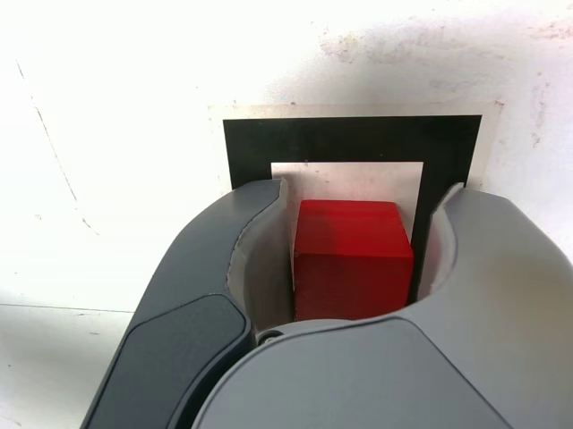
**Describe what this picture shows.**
A grey gripper has its fingers on either side of a red cube, which is over a black square outline on a scuffed white surface.

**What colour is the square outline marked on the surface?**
Black

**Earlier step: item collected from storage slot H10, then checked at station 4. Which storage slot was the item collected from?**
H10

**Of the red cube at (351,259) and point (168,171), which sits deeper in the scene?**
point (168,171)

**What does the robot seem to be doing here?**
Picking up or placing a cube

